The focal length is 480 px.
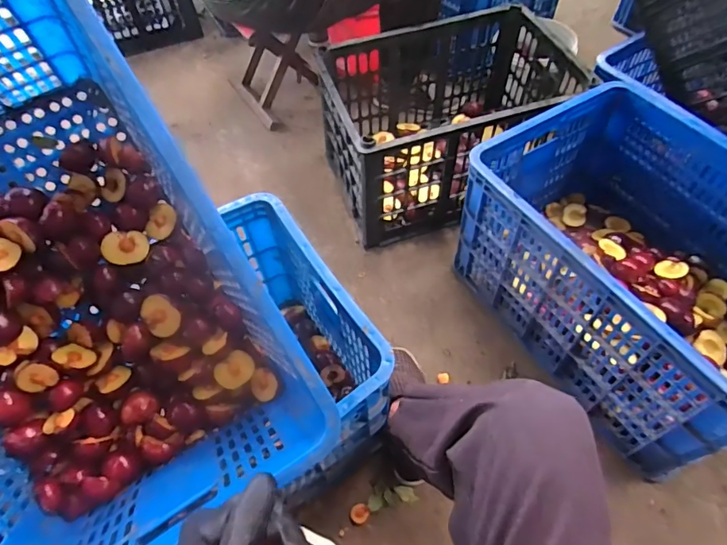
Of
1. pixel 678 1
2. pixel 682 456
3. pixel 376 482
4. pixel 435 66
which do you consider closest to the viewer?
pixel 682 456

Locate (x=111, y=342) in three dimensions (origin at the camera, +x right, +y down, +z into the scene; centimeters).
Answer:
(-34.3, 9.5, 65.0)

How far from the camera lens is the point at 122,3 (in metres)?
1.542

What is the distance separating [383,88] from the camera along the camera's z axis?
114.1cm

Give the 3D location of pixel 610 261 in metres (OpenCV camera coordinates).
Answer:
(0.444, -0.020, 0.867)

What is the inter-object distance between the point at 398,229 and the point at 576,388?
473 mm

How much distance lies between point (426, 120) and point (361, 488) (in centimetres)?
88.5

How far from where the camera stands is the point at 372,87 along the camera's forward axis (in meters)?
1.131

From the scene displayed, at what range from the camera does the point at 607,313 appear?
68.5 centimetres

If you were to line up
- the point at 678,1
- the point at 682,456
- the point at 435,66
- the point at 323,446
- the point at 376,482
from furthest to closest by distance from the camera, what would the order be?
the point at 435,66 > the point at 678,1 > the point at 376,482 > the point at 682,456 > the point at 323,446

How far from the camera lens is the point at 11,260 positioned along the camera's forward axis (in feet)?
1.903

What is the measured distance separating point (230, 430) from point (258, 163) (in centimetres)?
77.8

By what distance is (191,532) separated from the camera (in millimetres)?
291

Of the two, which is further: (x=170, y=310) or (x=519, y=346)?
(x=519, y=346)

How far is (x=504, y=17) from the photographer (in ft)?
3.591

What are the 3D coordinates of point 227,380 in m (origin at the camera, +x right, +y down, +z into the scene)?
(-0.180, 0.143, 0.634)

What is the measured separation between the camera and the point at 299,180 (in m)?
1.194

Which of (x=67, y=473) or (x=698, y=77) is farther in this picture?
(x=698, y=77)

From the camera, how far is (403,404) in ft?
2.520

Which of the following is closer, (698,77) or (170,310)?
(170,310)

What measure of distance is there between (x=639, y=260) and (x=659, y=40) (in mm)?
485

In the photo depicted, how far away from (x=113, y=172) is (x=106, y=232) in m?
0.086

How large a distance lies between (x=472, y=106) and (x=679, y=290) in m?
0.672
